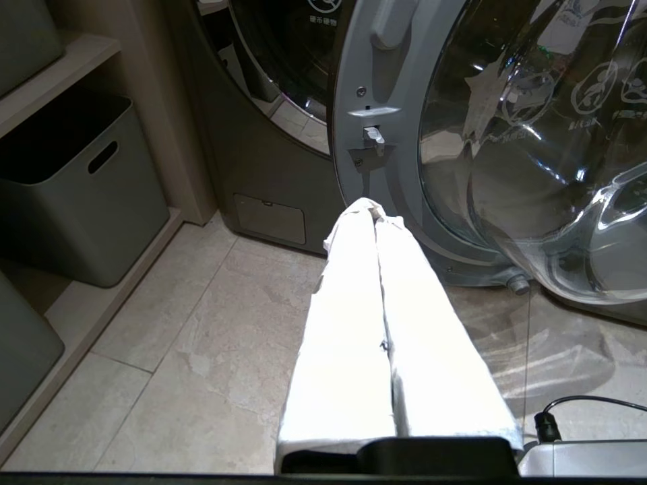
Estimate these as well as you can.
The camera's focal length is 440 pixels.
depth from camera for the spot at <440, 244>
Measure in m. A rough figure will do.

0.48 m

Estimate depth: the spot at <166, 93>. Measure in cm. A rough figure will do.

86 cm

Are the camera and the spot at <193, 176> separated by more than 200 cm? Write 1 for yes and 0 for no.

0

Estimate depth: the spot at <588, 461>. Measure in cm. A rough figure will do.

49 cm

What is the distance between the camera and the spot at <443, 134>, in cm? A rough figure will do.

40 cm

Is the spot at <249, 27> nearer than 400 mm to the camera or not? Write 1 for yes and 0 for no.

0

